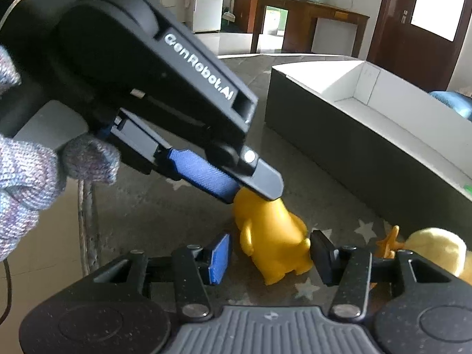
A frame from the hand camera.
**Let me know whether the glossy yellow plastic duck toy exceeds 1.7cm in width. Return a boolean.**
true

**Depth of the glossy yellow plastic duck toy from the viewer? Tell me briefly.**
The glossy yellow plastic duck toy sits about 12.8cm away.

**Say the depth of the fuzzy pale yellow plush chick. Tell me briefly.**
That's 11.4cm.

